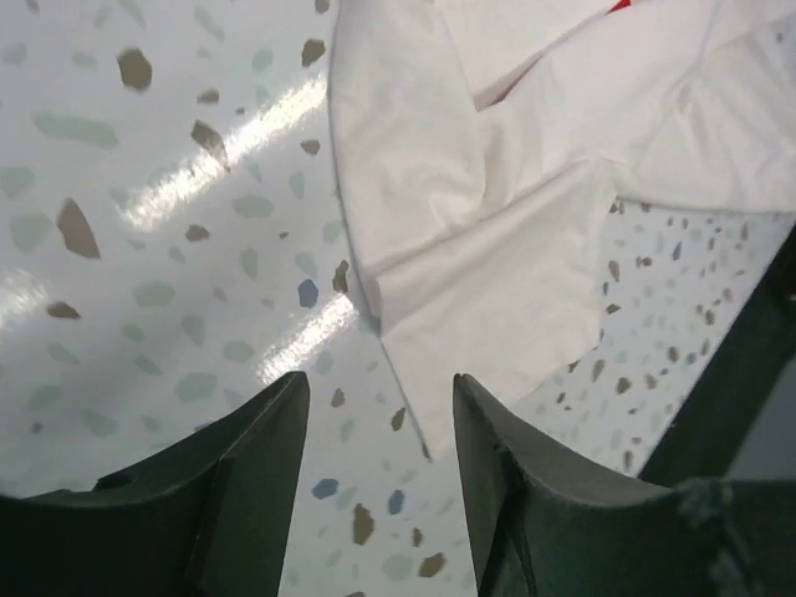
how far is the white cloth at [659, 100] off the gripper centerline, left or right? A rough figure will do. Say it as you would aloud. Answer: Right twenty-four centimetres.
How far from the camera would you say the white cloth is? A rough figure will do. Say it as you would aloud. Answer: Forty-three centimetres.
